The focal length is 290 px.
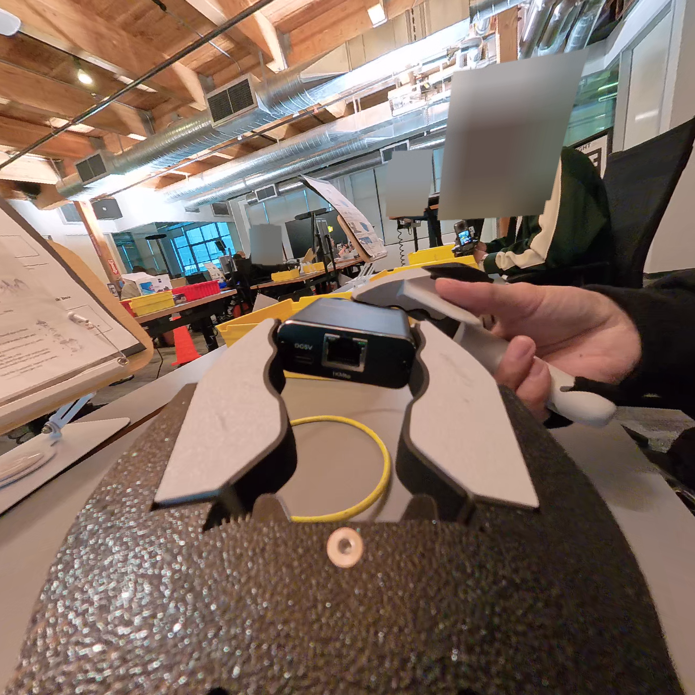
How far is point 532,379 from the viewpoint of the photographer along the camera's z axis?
169 mm

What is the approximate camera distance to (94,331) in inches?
15.84

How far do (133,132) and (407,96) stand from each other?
164.89 inches

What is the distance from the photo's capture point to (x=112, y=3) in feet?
8.87

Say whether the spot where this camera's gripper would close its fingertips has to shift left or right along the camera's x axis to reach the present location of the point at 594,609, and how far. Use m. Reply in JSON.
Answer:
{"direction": "right", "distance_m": 0.039}

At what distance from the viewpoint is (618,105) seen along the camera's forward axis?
350.2 centimetres

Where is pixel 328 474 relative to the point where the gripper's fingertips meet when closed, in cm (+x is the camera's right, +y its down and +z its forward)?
(-1.6, 12.5, 12.1)

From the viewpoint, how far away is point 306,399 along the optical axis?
1.358 ft

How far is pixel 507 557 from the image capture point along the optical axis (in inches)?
1.89

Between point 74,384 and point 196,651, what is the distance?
42.1 centimetres

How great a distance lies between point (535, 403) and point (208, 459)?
173 millimetres

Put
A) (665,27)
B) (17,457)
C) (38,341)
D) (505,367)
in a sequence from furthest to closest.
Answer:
(665,27) → (17,457) → (38,341) → (505,367)

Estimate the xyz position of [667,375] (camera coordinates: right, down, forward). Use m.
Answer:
(0.201, 0.018, 0.183)

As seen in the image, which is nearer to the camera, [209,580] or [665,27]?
[209,580]

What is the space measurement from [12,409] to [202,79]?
17.553 feet

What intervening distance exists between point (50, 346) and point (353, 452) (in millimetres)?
385

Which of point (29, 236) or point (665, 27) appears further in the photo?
point (665, 27)

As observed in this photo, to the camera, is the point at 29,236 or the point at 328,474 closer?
the point at 328,474

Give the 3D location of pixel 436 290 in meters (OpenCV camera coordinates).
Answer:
(0.054, -0.035, 0.177)

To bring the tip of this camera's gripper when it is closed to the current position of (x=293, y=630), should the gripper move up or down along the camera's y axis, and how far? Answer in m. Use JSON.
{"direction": "down", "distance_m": 0.050}

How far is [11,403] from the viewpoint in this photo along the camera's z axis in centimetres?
28.9

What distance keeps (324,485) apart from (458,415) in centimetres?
20.8

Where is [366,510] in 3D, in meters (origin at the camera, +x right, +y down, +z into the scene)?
(0.014, 0.123, 0.220)

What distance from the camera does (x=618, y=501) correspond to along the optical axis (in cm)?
18.9

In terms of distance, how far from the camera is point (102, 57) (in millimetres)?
2826

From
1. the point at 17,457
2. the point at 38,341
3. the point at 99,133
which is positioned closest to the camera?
the point at 38,341

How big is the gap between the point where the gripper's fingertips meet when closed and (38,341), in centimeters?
42.1
